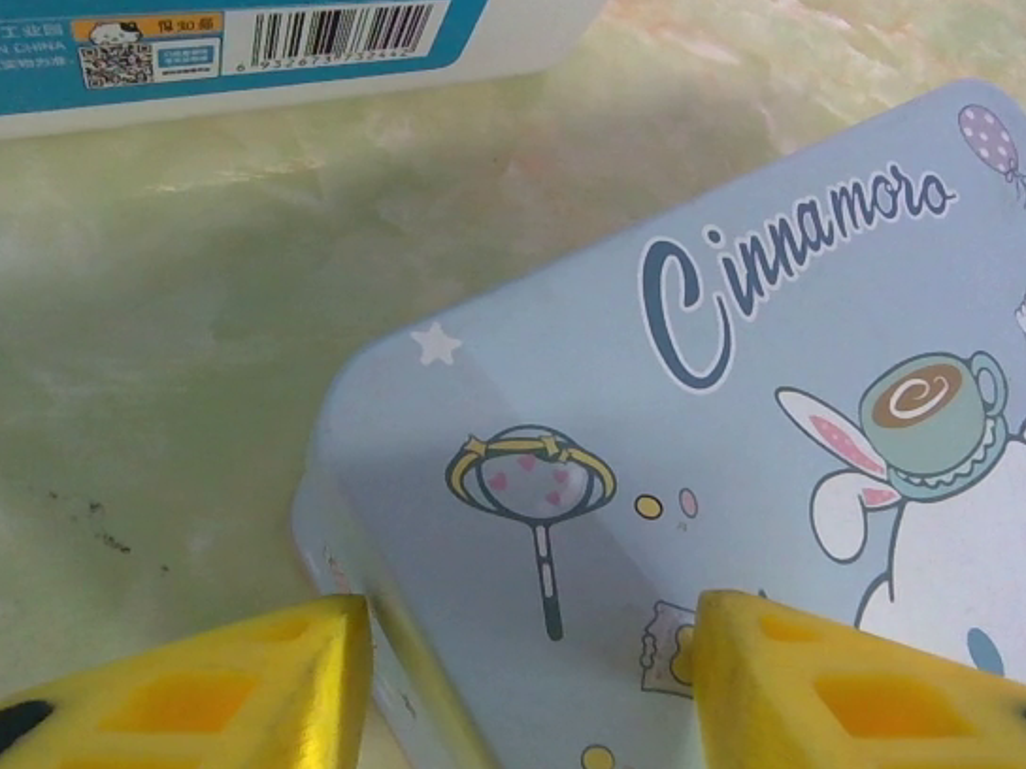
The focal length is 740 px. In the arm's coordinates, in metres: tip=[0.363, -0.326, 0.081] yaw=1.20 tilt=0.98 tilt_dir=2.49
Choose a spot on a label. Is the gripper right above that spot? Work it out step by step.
Label: at (53, 4)
Going straight down, the gripper lands at: (529, 585)
Error right in the image: about -0.078 m
Error up in the image: about 0.089 m
Image right, in the arm's axes = (cos(yaw), sin(yaw)) = (cos(1.20), sin(1.20)) = (0.362, 0.932)
Image up, in the arm's axes = (-sin(yaw), cos(yaw)) = (-0.932, 0.362)
Move = error right * image right + error up * image up = -0.078 * (0.362, 0.932) + 0.089 * (-0.932, 0.362) = (-0.111, -0.040) m
New position = tip + move = (0.363, -0.326) + (-0.111, -0.040) = (0.252, -0.366) m
Distance to move = sqrt((-0.111)^2 + (-0.040)^2) = 0.118 m
Lined up (within 0.02 m)? 0.118 >= 0.02, so no
